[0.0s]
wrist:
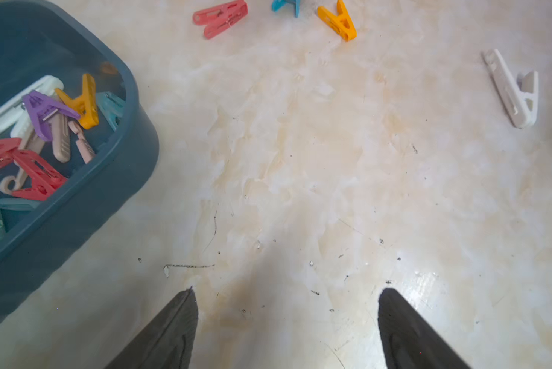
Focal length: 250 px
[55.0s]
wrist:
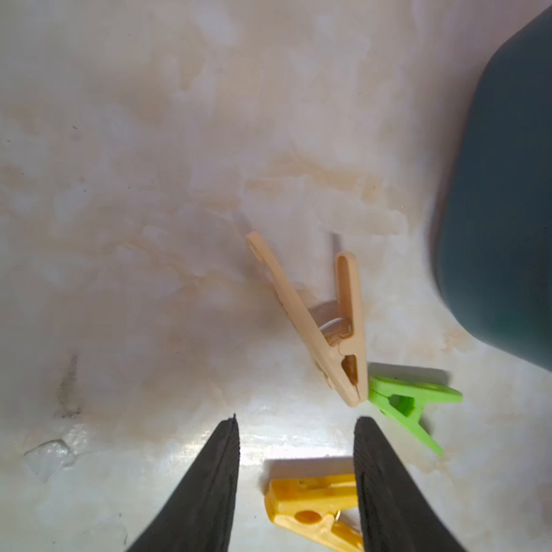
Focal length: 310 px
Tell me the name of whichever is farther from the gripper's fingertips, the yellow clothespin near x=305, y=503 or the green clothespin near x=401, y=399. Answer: The green clothespin
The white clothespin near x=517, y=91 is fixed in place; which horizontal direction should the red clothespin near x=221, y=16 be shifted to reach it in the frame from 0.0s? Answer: Right
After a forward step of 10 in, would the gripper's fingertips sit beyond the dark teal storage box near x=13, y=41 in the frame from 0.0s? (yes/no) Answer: Yes
